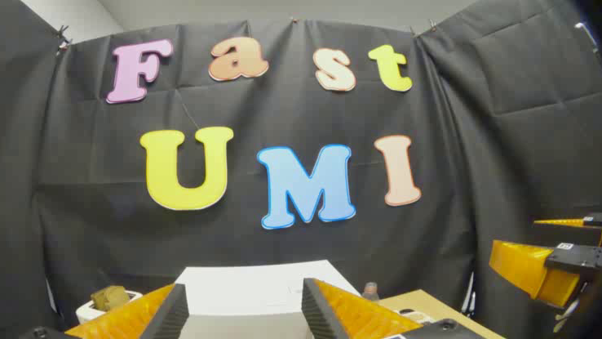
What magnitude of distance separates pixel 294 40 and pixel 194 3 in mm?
1695

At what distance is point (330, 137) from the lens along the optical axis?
3.336 ft

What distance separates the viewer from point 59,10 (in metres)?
0.935

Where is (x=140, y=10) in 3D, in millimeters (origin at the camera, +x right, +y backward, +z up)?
(-1493, -1800, 1879)

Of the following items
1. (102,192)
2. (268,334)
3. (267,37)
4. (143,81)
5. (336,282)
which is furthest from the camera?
(267,37)

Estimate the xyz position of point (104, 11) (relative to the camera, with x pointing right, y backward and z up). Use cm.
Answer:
(-183.2, -159.1, 187.3)

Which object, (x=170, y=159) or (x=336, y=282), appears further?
(x=170, y=159)

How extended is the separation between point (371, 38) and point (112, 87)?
1308 millimetres

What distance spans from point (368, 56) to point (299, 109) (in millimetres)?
536

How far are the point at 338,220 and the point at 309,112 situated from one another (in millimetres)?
482

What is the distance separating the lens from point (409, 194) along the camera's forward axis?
1029 mm

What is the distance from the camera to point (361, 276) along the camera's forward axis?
0.929 m

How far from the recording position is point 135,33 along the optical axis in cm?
92.1

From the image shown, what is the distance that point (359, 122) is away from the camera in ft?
3.498

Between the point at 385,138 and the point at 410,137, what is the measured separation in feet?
0.460

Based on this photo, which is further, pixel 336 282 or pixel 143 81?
pixel 143 81

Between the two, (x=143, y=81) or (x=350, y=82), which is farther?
(x=350, y=82)

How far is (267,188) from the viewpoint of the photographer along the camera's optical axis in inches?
35.77

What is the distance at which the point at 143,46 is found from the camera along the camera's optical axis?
907mm

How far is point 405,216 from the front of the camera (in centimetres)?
100.9

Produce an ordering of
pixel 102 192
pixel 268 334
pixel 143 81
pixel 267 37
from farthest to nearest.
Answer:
pixel 267 37
pixel 143 81
pixel 102 192
pixel 268 334

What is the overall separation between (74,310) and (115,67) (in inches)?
48.55

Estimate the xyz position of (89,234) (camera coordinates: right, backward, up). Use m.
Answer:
(-0.749, -0.687, -0.282)
